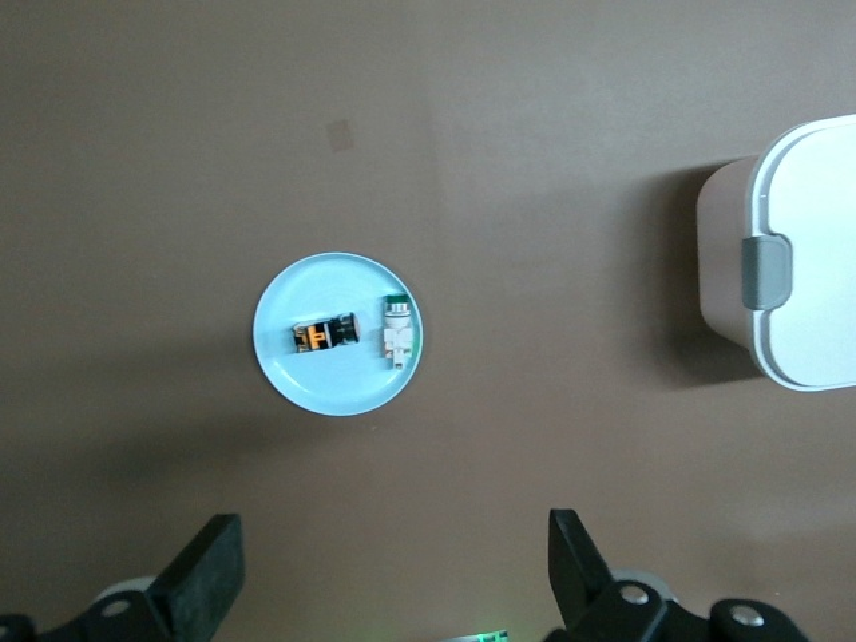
In reality, the light blue plate is 18.7cm wide.
